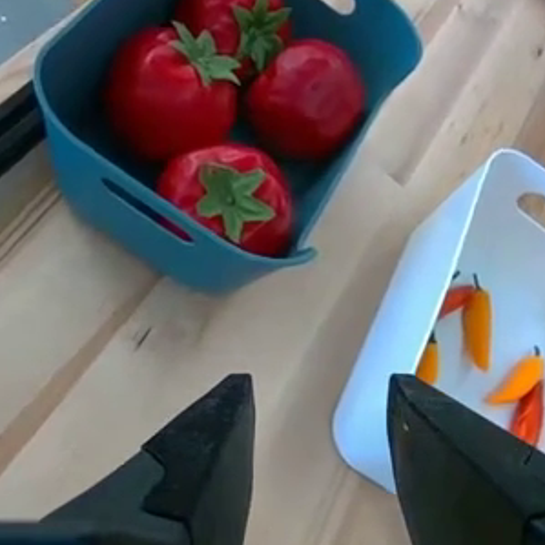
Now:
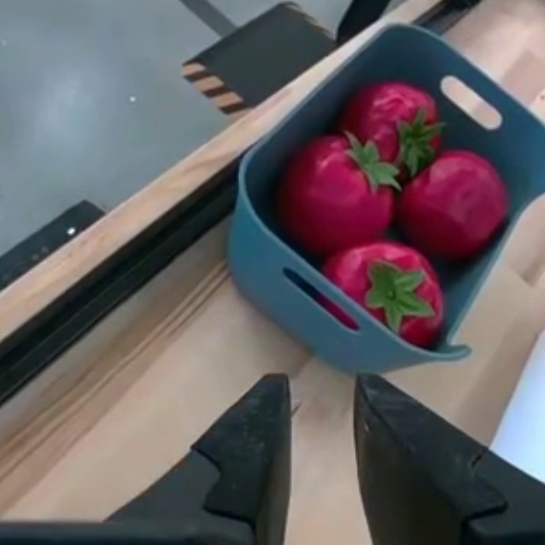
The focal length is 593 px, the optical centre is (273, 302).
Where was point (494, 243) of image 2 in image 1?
[352, 138]
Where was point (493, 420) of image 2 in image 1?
[363, 327]
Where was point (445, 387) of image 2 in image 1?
[311, 297]
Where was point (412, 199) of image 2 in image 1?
[258, 95]
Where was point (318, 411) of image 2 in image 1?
[174, 334]
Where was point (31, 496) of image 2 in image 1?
out of view
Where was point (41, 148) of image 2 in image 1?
out of view
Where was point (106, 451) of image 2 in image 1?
out of view
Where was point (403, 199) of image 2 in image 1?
[247, 96]
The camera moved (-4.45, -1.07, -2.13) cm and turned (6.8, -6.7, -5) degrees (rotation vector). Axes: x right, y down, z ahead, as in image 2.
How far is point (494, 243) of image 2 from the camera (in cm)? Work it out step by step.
Match in image 1: (352, 138)
Lens distortion: small
Without the rotation = (352, 138) rotated by (-6.8, 6.7, 5) degrees = (432, 219)
Parallax in x = 432 − 494 = -62 px
Pixels from centre = 432 − 273 = 159 px
Depth = (focal length × move right − pixels from centre × move ahead) ÷ parallax = (593 × (-4.45) − 159 × (-2.13)) ÷ (-62) = (-2638.85 − (-338.67)) ÷ (-62) = -2300.18 ÷ (-62) = 37.1 cm
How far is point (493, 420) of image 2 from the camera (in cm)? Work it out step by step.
Match in image 1: (363, 327)
Lens distortion: small
Without the rotation = (363, 327) rotated by (-6.8, 6.7, 5) degrees = (431, 411)
Parallax in x = 431 − 493 = -62 px
Pixels from centre = 431 − 273 = 158 px
Depth = (focal length × move right − pixels from centre × move ahead) ÷ parallax = (593 × (-4.45) − 158 × (-2.13)) ÷ (-62) = (-2638.85 − (-336.54)) ÷ (-62) = -2302.31 ÷ (-62) = 37.1 cm
